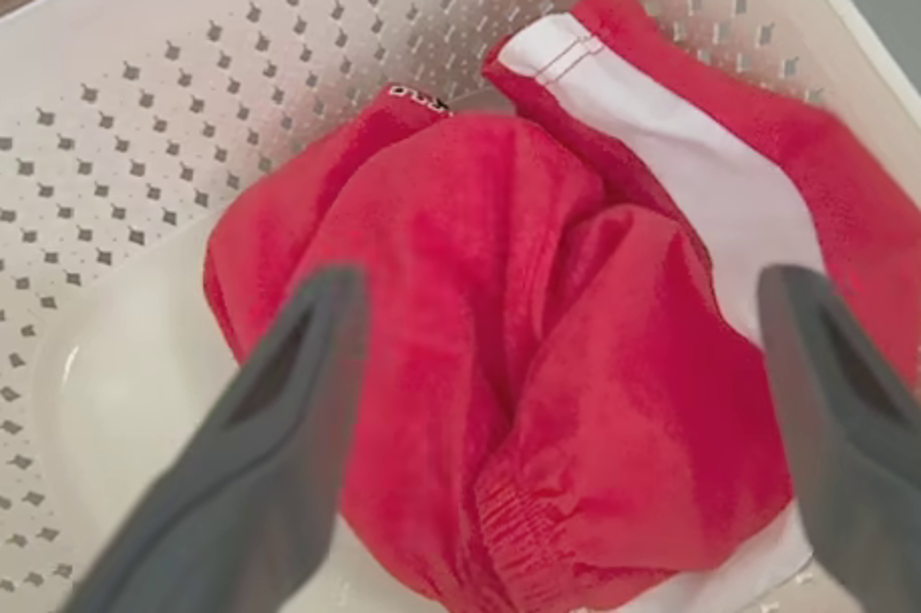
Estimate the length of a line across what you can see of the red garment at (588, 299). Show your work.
Real size ~ 14.5 cm
Endpoints: (462, 115), (751, 536)
Size in the image = sqrt((751 - 462)**2 + (536 - 115)**2) = 511 px
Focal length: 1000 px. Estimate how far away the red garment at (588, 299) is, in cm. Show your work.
Depth = focal length * real size / size in the image = 1000 * 14.5 / 511 = 28.4 cm
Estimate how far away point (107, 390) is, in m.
0.333
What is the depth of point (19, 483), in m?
0.294
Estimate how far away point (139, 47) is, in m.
0.273
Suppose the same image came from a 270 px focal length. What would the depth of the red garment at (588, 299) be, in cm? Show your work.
Depth = focal length * real size / size in the image = 270 * 14.5 / 511 = 7.7 cm
